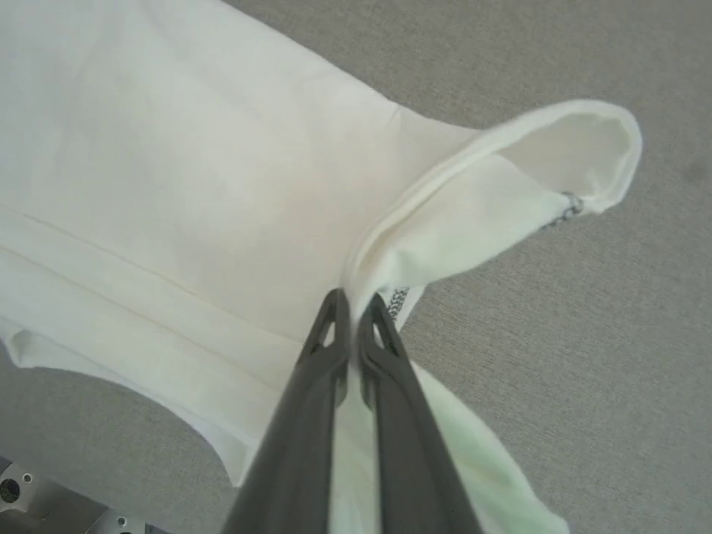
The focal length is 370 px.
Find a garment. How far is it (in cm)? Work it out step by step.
Position in the image: (143, 175)
Edge pixels: (182, 417), (283, 35)
Size in pixels = √((283 - 182)² + (417 - 35)²) = 395 px
Actual size ≈ 20.0 cm
Distance = focal length × actual size / size in pixels = 370 × 20.0 / 395 = 18.7 cm
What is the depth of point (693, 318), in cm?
20.9
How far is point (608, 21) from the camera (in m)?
0.22
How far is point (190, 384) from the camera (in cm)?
17.6
